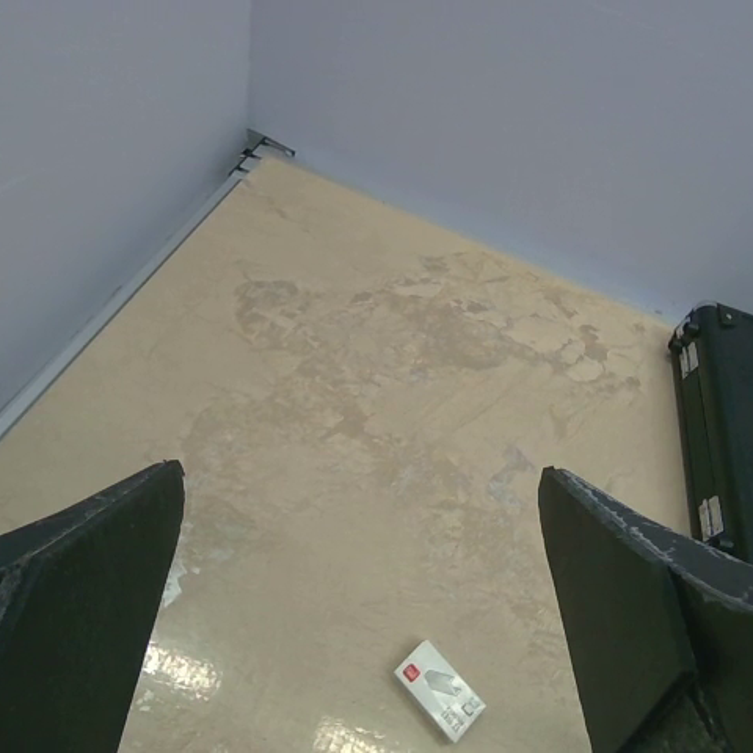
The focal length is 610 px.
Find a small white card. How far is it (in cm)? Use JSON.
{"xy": [424, 673], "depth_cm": 37.6}
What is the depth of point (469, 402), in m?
0.531
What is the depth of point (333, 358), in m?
0.526
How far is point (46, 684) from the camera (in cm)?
8.8
